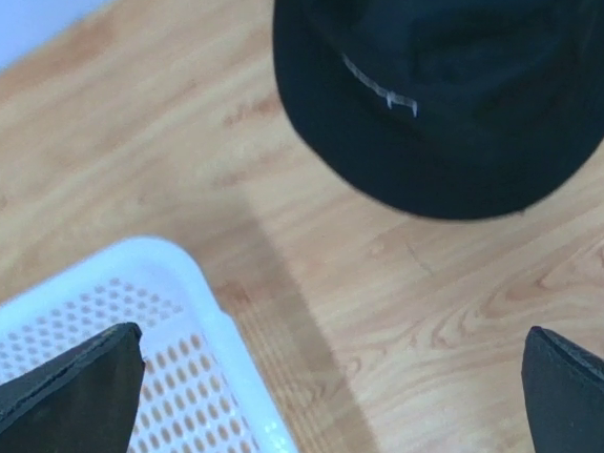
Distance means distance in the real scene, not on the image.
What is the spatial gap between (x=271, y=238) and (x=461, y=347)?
0.146m

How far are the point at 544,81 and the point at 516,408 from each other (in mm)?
199

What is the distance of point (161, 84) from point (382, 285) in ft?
0.707

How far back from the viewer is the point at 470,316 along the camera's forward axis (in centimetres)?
42.8

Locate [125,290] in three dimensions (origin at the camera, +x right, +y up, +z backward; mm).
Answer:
(-103, -38, -403)

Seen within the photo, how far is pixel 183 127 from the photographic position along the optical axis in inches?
19.39

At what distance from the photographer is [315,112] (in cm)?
45.9

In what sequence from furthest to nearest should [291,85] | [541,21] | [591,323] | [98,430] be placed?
[291,85] → [591,323] → [541,21] → [98,430]

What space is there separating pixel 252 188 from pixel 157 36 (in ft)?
0.446

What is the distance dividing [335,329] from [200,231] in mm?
118

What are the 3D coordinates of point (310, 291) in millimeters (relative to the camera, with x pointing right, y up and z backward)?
(6, -44, -456)

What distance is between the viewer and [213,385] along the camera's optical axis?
453 mm

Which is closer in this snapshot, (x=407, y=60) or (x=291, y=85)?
(x=407, y=60)

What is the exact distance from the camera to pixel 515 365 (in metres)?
0.418

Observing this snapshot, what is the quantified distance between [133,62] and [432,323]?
0.931ft

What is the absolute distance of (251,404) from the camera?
353mm

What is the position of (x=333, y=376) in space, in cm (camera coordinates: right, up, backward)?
(2.1, -9.9, -44.7)

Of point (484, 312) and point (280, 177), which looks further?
point (280, 177)

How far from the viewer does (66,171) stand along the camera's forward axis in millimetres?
513

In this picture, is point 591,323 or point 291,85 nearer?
point 591,323

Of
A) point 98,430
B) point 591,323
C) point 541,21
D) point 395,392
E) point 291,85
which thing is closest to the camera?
point 98,430

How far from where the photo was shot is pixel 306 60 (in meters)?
0.460

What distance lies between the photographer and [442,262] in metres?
0.436
